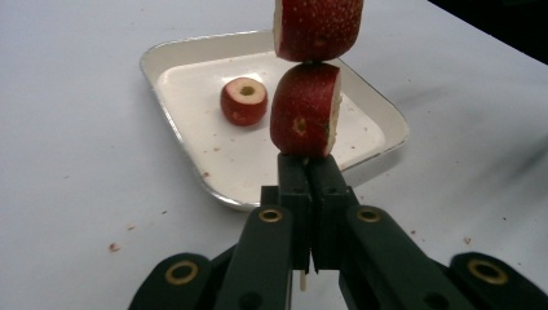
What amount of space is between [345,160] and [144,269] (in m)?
0.129

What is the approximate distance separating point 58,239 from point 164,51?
140 millimetres

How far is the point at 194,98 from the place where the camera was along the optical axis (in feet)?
0.638

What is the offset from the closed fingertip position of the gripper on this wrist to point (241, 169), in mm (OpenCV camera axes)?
(-29, 1, 49)

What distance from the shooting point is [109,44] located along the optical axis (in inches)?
8.71

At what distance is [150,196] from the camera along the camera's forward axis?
5.67 inches

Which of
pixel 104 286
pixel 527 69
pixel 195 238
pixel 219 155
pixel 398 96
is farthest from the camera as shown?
pixel 527 69

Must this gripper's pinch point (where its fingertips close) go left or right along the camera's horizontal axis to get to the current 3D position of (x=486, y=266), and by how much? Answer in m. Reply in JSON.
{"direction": "right", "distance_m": 0.033}

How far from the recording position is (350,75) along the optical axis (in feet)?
0.746

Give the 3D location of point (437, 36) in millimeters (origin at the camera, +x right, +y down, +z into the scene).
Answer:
(214, -156, 366)

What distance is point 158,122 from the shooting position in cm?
17.8

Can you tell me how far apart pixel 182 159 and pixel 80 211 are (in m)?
0.055

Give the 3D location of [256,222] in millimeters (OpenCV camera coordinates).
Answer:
(-4, 16, 68)

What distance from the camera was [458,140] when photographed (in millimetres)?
226

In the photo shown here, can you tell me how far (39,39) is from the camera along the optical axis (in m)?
0.209

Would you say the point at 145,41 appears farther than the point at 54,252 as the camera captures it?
Yes

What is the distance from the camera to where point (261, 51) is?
249 mm

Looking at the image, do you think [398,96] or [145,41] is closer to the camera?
[145,41]

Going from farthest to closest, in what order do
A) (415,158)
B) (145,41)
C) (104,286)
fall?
(145,41), (415,158), (104,286)

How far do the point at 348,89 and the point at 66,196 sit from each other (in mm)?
201

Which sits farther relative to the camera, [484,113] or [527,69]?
[527,69]

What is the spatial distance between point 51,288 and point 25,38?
0.641 feet

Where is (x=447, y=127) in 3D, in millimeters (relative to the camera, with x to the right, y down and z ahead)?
(146, -24, 235)

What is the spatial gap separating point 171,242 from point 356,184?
0.111 m

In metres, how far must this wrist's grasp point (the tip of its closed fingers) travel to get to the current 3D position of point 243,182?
0.052

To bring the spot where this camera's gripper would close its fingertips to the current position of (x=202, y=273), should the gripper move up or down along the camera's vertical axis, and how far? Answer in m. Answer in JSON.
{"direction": "down", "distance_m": 0.016}

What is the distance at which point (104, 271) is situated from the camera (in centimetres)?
11.8
